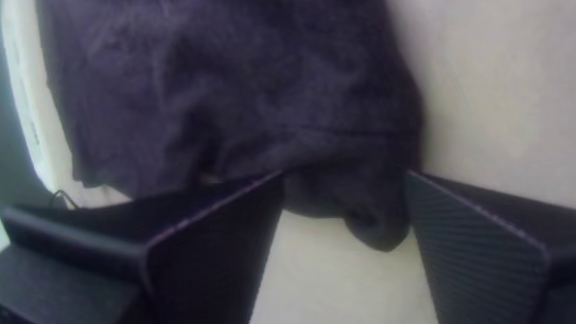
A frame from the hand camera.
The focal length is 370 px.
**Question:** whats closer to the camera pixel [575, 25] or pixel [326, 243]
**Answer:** pixel [575, 25]

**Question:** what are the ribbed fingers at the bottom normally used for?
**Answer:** They're gripper fingers, used to grasp and hold objects.

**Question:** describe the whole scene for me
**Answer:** A dark, wrinkled piece of cloth lies on a pale surface, taking up much of the upper part of the view. Two dark ribbed gripper fingers come in from the lower left and lower right. The image is blurry, and there's a white edge with a dark area beyond it at the far left.

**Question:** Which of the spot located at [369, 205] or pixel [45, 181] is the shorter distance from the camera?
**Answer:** the spot located at [369, 205]

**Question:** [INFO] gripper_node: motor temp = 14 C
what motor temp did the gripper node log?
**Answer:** 14 C

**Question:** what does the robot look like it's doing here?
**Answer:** It seems to be handling a piece of dark fabric, maybe to grasp or fold it.

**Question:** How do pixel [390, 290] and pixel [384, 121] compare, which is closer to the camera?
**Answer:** pixel [384, 121]

